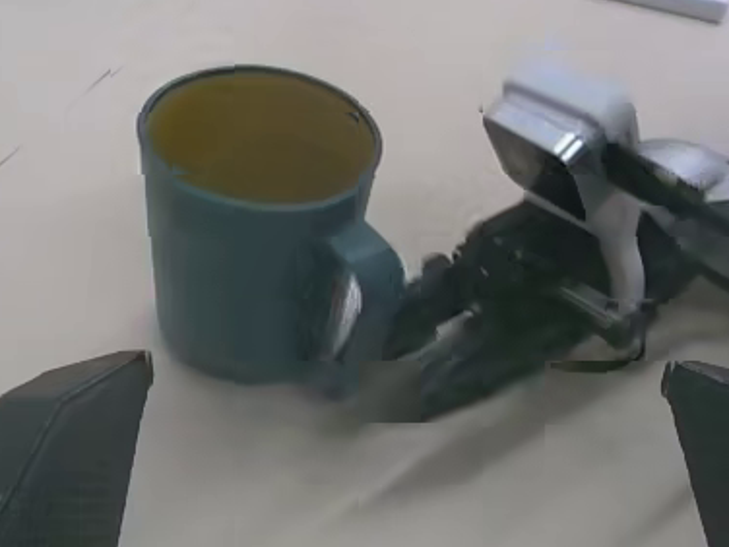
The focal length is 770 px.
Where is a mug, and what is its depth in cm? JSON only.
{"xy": [253, 251], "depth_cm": 25.5}
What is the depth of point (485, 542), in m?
0.270
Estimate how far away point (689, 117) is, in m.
0.454
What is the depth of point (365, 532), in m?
0.269
